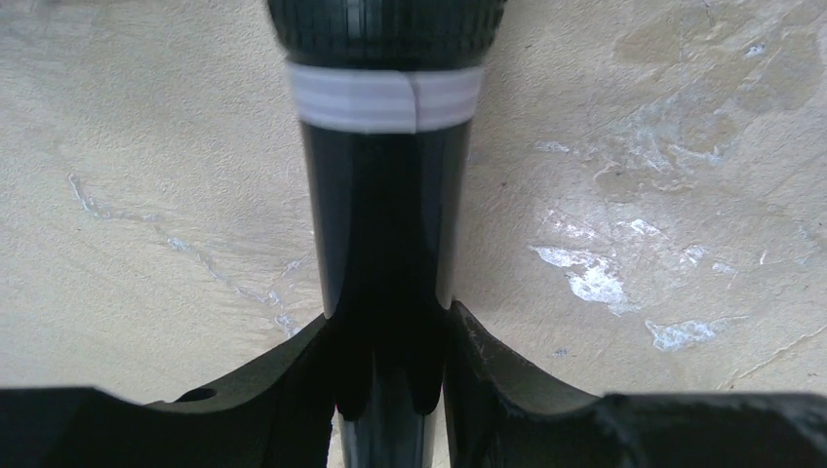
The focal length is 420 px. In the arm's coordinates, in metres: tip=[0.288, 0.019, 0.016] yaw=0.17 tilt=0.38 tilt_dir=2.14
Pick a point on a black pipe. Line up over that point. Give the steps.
Black pipe: at (386, 56)
Where the gripper would land: (397, 308)
Gap right in the image: about 0.005 m (measured parallel to the ground, though from here the point appears left of the landing spot)
Gap up in the image: about 0.084 m
Image right, in the arm's axes = (cos(yaw), sin(yaw)) = (cos(0.17), sin(0.17)) = (0.986, 0.169)
Image up, in the arm's axes = (-sin(yaw), cos(yaw)) = (-0.169, 0.986)
Move = gap right * image right + gap up * image up = 0.005 * (0.986, 0.169) + 0.084 * (-0.169, 0.986) = (-0.009, 0.084) m
New position = tip + move = (0.288, 0.019) + (-0.009, 0.084) = (0.279, 0.103) m
Length of the move = sqrt((-0.009)^2 + 0.084^2) = 0.084 m
Lined up already (within 0.02 m)? 0.084 >= 0.02, so no
